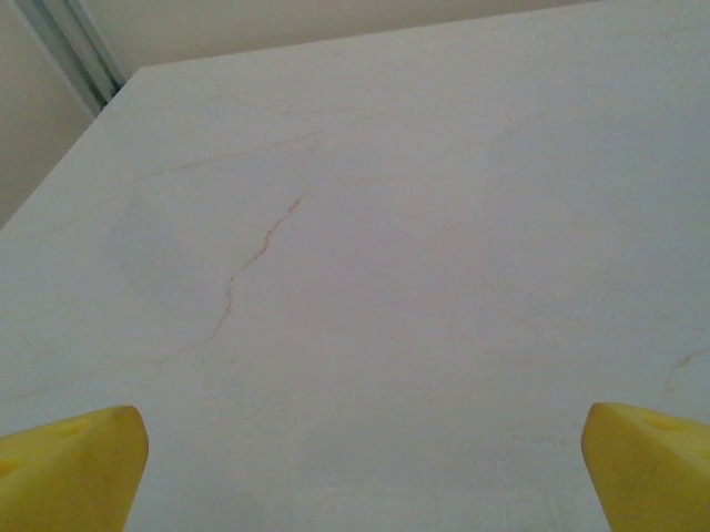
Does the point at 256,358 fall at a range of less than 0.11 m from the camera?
No

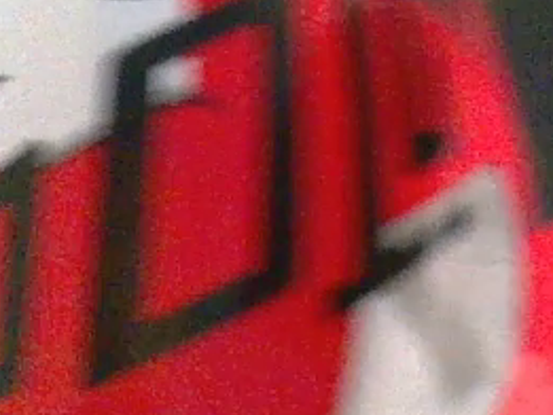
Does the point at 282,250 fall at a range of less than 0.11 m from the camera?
Yes

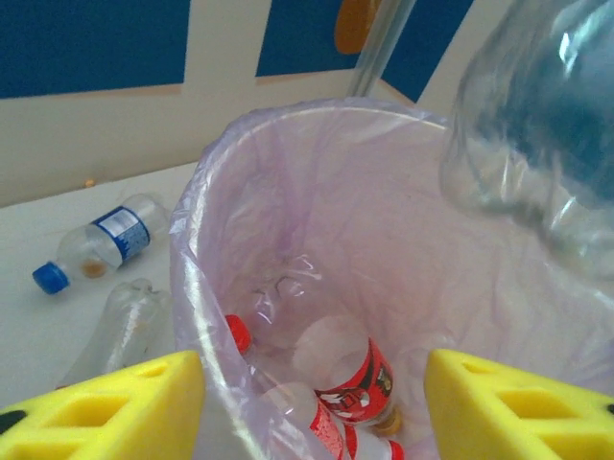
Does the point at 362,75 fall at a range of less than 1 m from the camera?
Yes

